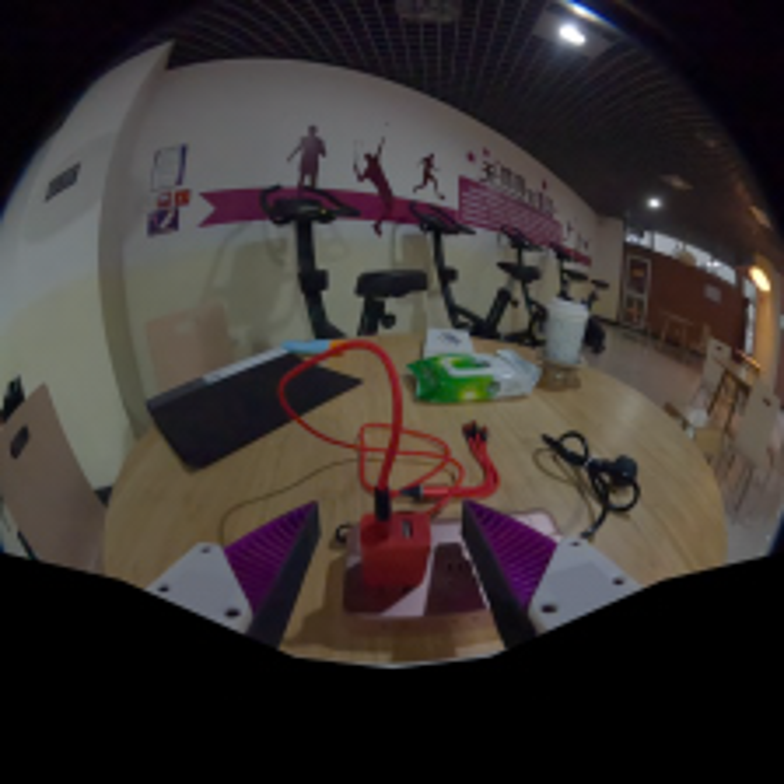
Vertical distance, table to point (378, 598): 29 millimetres
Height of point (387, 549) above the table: 75 millimetres
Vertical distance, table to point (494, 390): 21 millimetres
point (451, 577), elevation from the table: 29 millimetres
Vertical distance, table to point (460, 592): 29 millimetres
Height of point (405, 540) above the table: 78 millimetres
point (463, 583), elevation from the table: 29 millimetres
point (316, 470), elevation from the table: 0 millimetres
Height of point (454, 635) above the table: 0 millimetres
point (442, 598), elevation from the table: 29 millimetres
